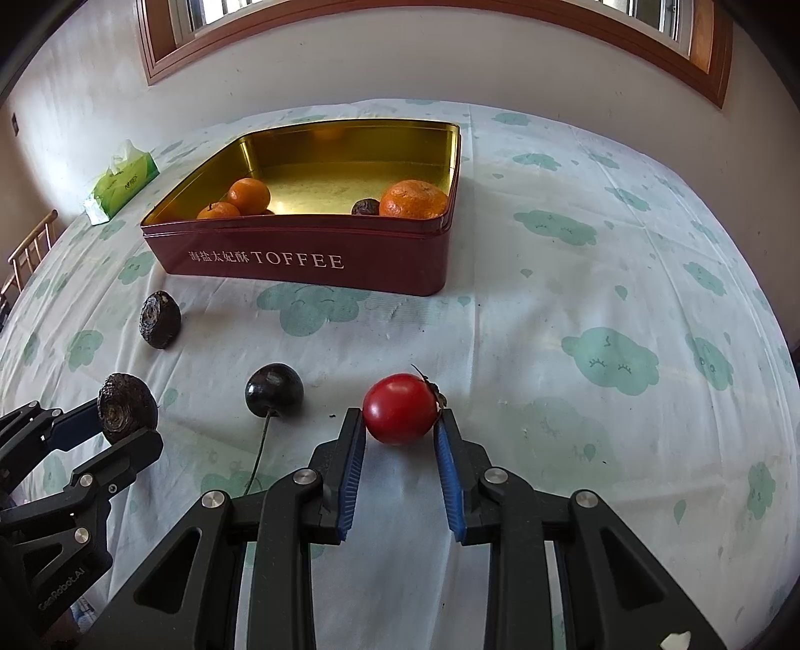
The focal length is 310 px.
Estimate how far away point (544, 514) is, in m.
0.07
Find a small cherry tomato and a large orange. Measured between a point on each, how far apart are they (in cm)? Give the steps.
Small cherry tomato: pixel (401, 411), depth ~ 10.9 cm
Large orange: pixel (412, 199), depth ~ 15.3 cm
Difference across the image ~ 10.1 cm
Depth difference = 15.3 - 10.9 = 4.4 cm
Distance = sqrt(difference across the image**2 + depth difference**2) = sqrt(10.1**2 + 4.4**2) = 11.0 cm
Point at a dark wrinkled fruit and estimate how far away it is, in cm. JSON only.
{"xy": [159, 321], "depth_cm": 15.1}
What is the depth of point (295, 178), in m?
0.27
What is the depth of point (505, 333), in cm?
15.9
